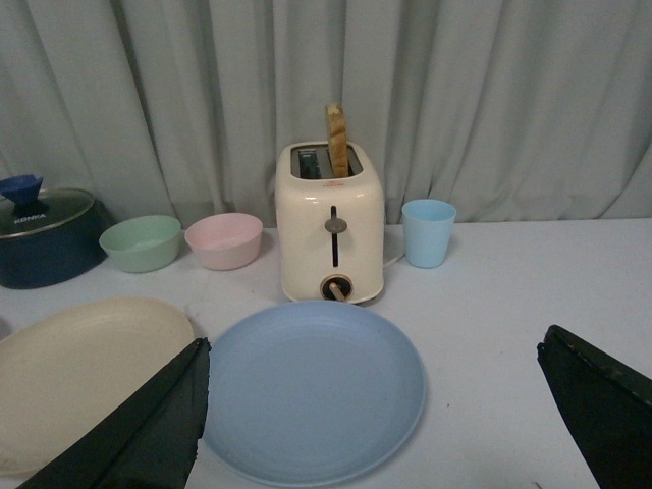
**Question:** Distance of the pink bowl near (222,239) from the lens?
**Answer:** 0.676m

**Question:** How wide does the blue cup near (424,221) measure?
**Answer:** 0.066m

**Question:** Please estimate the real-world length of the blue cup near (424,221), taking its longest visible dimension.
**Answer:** 0.107m

